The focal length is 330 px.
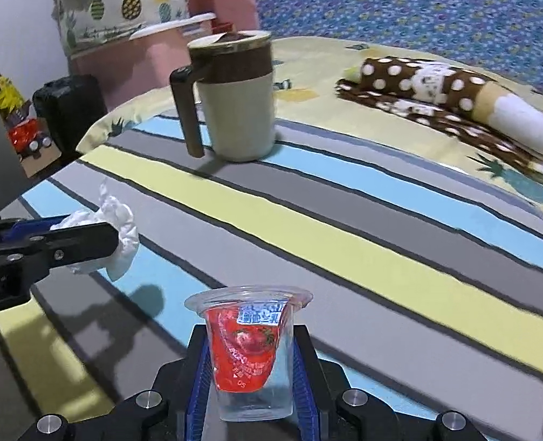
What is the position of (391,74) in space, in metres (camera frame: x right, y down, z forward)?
(0.254, -0.309, 0.618)

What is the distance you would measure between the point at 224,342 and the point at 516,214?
32.0cm

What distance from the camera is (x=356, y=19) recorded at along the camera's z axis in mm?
1162

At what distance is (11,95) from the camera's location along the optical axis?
0.899 m

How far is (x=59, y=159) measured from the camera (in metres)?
1.037

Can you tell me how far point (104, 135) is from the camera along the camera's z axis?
0.758 m

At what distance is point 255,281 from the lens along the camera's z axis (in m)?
0.231

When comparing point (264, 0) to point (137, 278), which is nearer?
point (137, 278)

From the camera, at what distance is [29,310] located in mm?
214

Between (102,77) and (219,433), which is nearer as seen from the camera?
(219,433)

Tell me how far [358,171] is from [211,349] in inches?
10.93

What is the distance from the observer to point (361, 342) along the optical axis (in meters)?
0.188

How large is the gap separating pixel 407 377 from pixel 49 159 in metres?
1.257

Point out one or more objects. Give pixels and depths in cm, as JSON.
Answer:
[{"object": "red label", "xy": [252, 355], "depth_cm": 9.3}, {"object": "tissue", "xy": [117, 225], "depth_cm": 18.2}]

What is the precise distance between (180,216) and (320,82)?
2.147ft

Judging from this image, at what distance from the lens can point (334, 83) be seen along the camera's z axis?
78.9 cm

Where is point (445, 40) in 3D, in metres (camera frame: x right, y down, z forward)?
(0.672, -0.703, 1.012)

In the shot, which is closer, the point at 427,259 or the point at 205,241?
the point at 427,259
